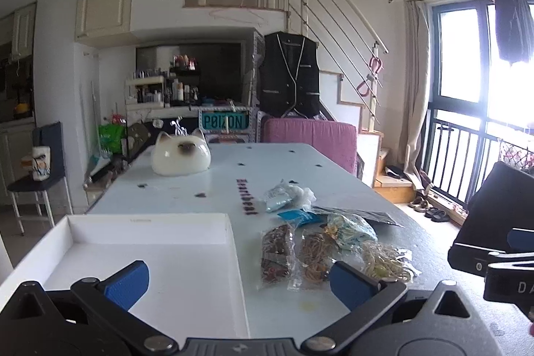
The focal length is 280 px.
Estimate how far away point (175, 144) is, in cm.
72.7
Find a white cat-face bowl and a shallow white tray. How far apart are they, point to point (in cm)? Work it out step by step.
White cat-face bowl: pixel (175, 154), depth ≈ 72.7 cm
Shallow white tray: pixel (194, 297), depth ≈ 30.4 cm
Difference in the image plane ≈ 26.3 cm
Depth difference = 72.7 − 30.4 = 42.3 cm
Straight-line distance = √(difference in the image plane² + depth difference²) = √(26.3² + 42.3²) = 49.8 cm
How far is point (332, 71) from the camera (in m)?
1.92
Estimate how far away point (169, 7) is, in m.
1.60
